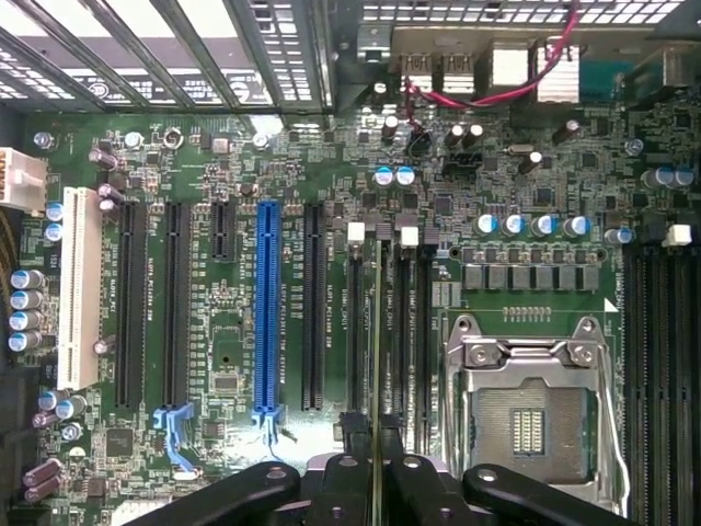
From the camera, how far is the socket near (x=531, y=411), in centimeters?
18.9
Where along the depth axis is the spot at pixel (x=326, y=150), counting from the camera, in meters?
0.196
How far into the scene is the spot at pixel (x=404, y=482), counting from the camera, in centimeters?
9.2
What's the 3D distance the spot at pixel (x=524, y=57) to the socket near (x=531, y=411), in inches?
5.8
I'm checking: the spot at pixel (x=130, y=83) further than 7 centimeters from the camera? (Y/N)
Y
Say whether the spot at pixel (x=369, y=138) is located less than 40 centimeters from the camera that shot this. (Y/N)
Y
